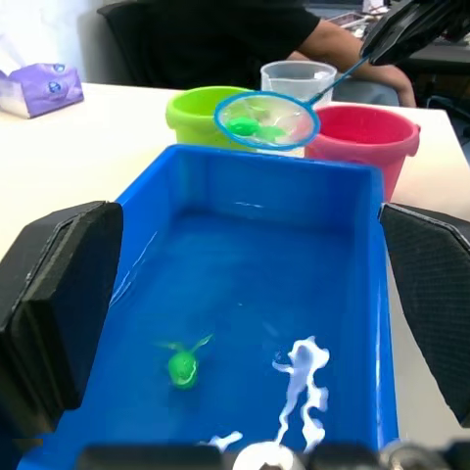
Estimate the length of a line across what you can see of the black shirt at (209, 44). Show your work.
Actual size ≈ 36.9 cm
Edge pixels: (145, 44), (300, 44)
Size in the image = 300 - 145 = 155 px
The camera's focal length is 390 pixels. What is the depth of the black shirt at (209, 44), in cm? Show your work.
Depth = focal length · actual size / size in the image = 390 · 36.9 / 155 = 92.8 cm
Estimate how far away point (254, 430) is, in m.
0.206
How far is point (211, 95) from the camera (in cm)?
46.2
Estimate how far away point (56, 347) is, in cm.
6.2
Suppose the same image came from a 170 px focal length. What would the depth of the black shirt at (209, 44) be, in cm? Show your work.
Depth = focal length · actual size / size in the image = 170 · 36.9 / 155 = 40.5 cm
